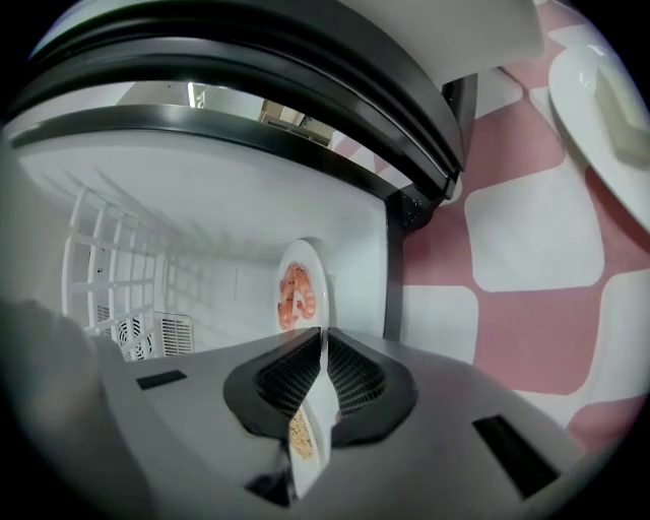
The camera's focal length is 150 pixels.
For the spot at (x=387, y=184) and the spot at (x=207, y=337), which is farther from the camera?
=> the spot at (x=207, y=337)
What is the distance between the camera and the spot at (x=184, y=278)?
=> approx. 19.0 cm
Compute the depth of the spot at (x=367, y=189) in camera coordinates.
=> approx. 9.4 cm
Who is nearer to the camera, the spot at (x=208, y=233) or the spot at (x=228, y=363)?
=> the spot at (x=228, y=363)
